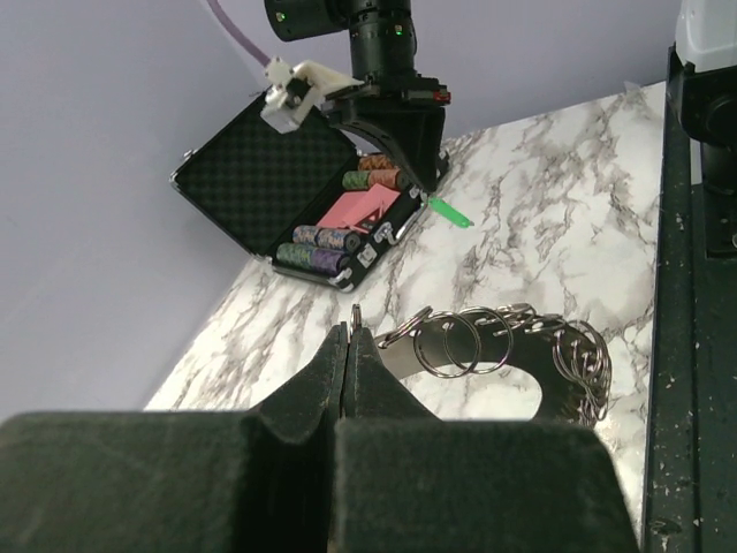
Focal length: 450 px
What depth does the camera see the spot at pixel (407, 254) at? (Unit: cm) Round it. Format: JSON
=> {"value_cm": 65}
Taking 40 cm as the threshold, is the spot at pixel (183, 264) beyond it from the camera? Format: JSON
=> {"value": true}
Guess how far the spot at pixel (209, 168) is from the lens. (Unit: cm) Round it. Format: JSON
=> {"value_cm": 77}
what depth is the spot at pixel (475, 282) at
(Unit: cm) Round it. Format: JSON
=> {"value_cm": 54}
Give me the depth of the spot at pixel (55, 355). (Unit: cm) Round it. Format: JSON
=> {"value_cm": 65}
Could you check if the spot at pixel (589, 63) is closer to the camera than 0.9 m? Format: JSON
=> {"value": true}
